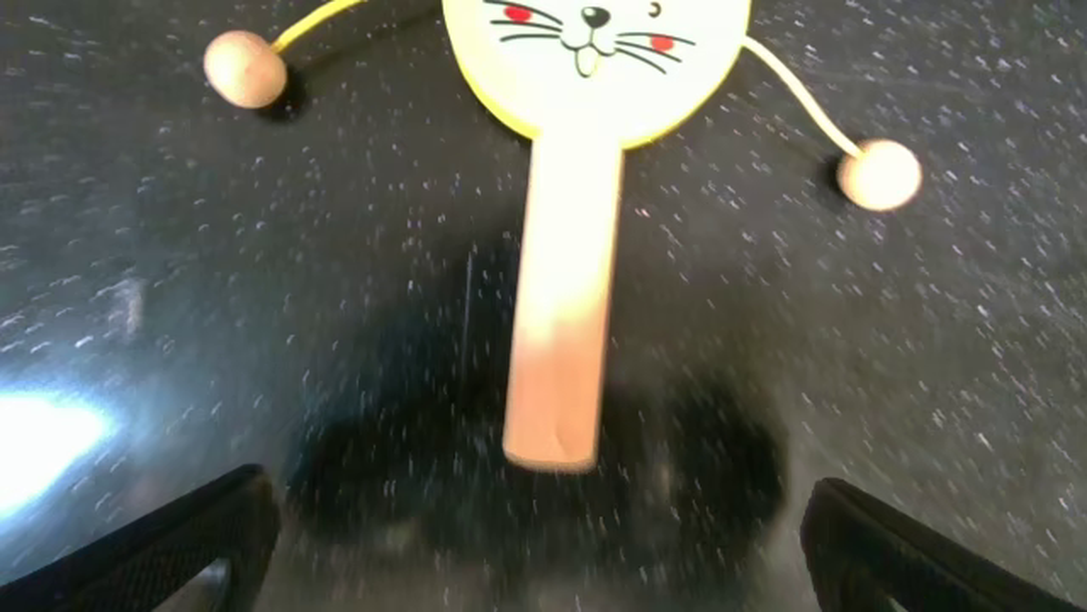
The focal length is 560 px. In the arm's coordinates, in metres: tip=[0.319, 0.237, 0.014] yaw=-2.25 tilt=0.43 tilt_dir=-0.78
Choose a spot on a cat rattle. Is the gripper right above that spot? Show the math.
Cat rattle: at (595, 70)
Spot straight below the gripper: (541, 472)
Error right in the picture ~ 0.007 m
Error up in the picture ~ 0.070 m
Picture right, in the arm's axes = (cos(yaw), sin(yaw)) = (cos(-2.25), sin(-2.25)) = (-0.628, -0.778)
Picture up, in the arm's axes = (-sin(yaw), cos(yaw)) = (0.778, -0.628)
Move = error right * picture right + error up * picture up = 0.007 * (-0.628, -0.778) + 0.070 * (0.778, -0.628) = (0.050, -0.049) m
Target = tip + move = (0.319, 0.237) + (0.050, -0.049) = (0.369, 0.188) m
Length of the move = sqrt(0.050**2 + (-0.049)**2) = 0.070 m
Lined up (within 0.02 m)? 0.070 >= 0.02, so no
